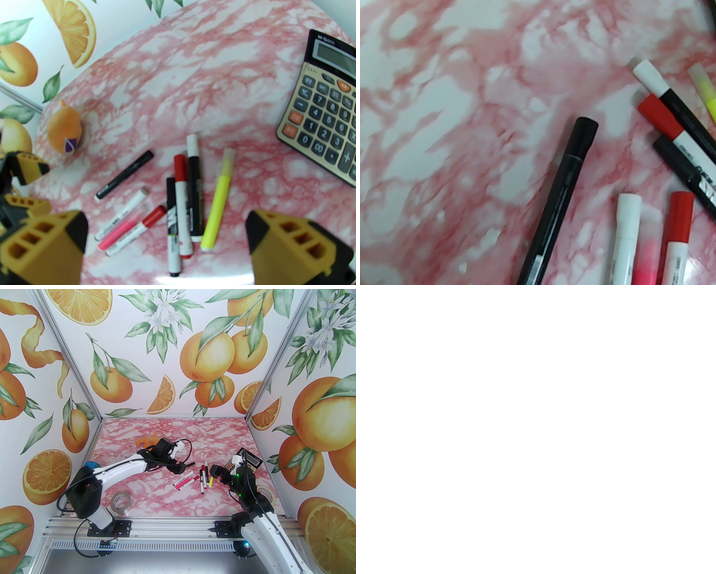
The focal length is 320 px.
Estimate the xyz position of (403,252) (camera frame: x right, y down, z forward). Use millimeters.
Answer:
(-93, 71, 195)

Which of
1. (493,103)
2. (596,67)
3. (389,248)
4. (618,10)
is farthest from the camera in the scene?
(618,10)

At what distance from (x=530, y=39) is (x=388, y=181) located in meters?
0.156

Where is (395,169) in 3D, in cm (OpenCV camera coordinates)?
(-10.2, 1.7, 21.3)

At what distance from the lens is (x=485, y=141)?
226mm

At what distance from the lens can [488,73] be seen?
9.60 inches

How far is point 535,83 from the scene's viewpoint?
24.5 centimetres

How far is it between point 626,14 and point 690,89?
9.2cm

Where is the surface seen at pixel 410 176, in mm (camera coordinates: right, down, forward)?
(-90, 22, 213)

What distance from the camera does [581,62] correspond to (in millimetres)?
256

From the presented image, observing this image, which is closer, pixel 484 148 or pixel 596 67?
pixel 484 148

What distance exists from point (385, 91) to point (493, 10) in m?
0.115

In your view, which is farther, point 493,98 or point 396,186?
point 493,98

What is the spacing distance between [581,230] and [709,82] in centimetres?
17.1

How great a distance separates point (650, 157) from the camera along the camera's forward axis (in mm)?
236

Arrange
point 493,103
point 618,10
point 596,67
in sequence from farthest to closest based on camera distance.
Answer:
point 618,10 → point 596,67 → point 493,103

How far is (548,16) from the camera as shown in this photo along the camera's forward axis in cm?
26.9

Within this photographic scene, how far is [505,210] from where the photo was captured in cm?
21.2

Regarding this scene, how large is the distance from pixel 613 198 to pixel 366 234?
0.586ft

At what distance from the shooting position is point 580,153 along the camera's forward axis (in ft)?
0.712

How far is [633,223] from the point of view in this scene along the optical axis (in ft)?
0.673

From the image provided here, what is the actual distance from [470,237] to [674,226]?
0.142 meters

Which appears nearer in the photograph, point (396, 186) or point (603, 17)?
point (396, 186)
